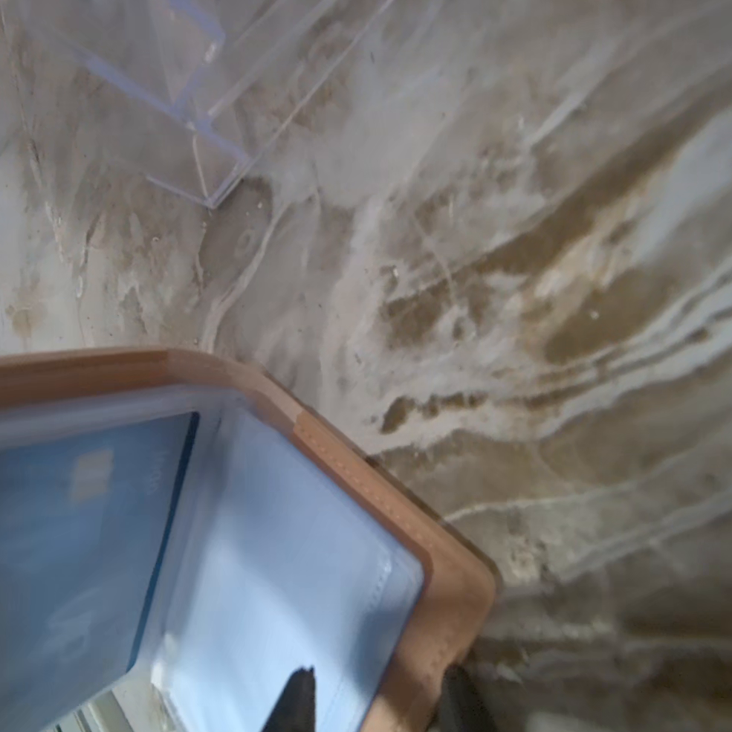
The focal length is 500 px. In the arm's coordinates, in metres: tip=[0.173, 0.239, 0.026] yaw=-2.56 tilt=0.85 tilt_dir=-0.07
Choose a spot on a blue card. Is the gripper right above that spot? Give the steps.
Blue card: at (44, 564)
Where the gripper would land: (406, 676)
Offset right in the image ~ -0.064 m
Offset up in the image ~ 0.018 m
Image right, in the arm's axes = (cos(yaw), sin(yaw)) = (cos(-2.56), sin(-2.56)) = (-0.836, -0.549)
Image up, in the arm's axes = (-sin(yaw), cos(yaw)) = (0.549, -0.836)
Move = offset right * image right + offset up * image up = -0.064 * (-0.836, -0.549) + 0.018 * (0.549, -0.836) = (0.063, 0.020) m
New position = tip + move = (0.173, 0.239) + (0.063, 0.020) = (0.236, 0.259) m
Distance to move = sqrt(0.063**2 + 0.020**2) = 0.066 m
Lined up (within 0.02 m)? 0.066 >= 0.02, so no
